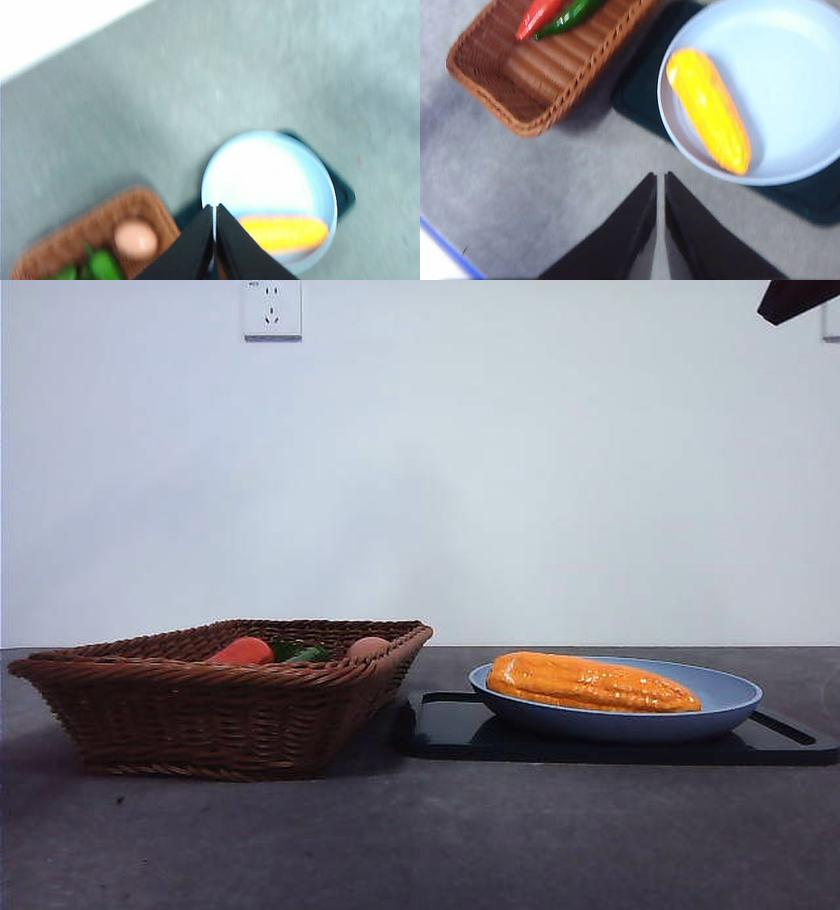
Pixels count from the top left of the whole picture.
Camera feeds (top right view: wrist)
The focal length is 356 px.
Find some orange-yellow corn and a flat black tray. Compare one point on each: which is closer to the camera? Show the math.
Orange-yellow corn: at (708, 108), depth ≈ 33.7 cm
Flat black tray: at (637, 94), depth ≈ 40.8 cm
Comparison: 33.7 < 40.8
Answer: orange-yellow corn
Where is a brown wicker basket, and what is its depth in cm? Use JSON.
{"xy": [503, 70], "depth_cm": 47.7}
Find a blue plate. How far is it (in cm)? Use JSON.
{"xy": [795, 59], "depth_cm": 36.6}
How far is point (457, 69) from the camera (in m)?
0.418
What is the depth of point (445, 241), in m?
0.409
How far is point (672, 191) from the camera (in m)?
0.102
